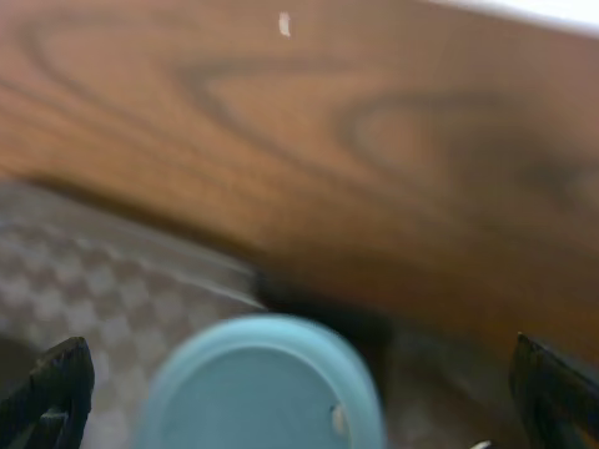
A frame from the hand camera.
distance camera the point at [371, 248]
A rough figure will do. The depth is 19 cm.
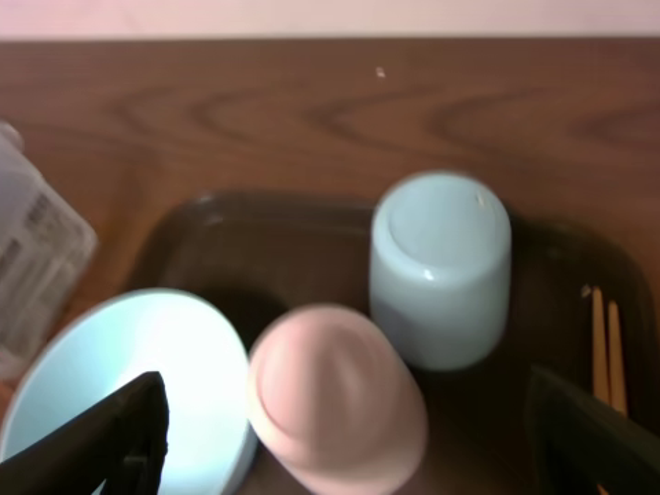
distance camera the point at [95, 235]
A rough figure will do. The depth is 33 cm.
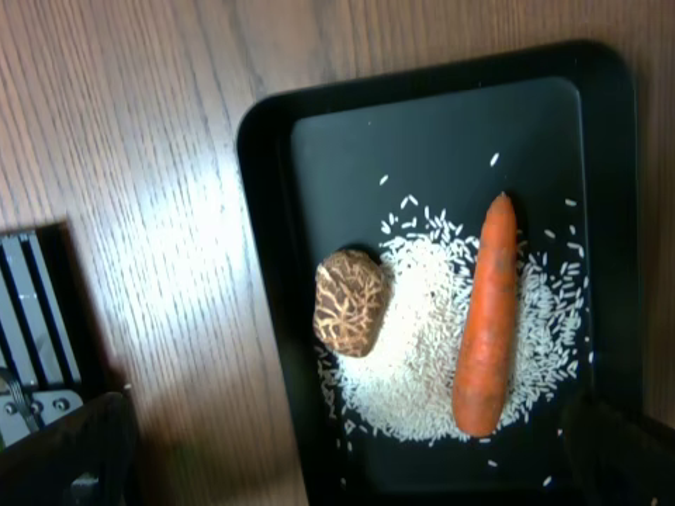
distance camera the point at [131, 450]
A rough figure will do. The depth is 9 cm.
